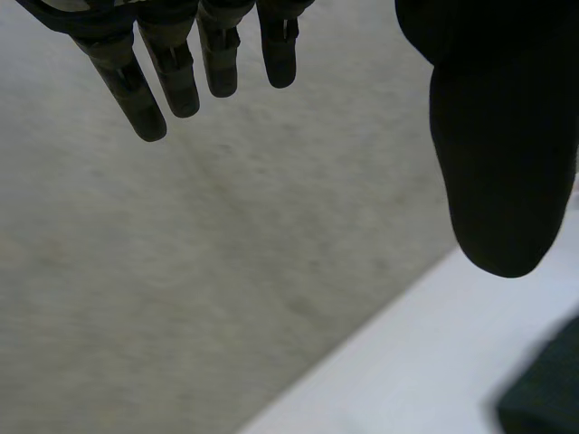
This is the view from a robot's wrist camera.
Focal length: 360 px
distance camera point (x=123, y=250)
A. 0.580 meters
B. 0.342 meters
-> A
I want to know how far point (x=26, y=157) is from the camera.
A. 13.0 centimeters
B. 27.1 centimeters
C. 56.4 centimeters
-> C
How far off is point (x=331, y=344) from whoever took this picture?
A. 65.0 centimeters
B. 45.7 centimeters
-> A
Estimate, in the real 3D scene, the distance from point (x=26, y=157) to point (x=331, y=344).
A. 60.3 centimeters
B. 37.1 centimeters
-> A
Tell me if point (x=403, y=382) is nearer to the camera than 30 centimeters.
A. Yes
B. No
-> B
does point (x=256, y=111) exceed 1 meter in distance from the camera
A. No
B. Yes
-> A
